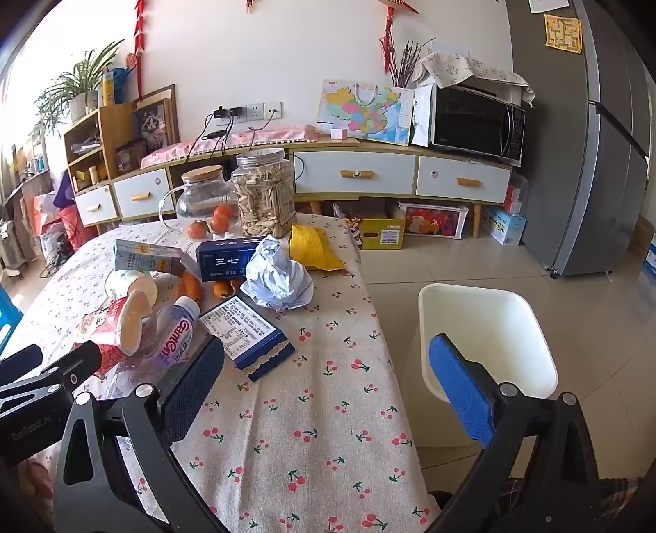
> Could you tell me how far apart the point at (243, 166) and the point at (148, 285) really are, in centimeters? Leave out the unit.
24.0
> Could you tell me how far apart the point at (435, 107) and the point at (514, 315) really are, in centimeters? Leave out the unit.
76.1
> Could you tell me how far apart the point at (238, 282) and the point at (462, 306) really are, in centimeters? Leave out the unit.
37.8
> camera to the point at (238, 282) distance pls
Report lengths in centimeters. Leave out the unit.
31.6
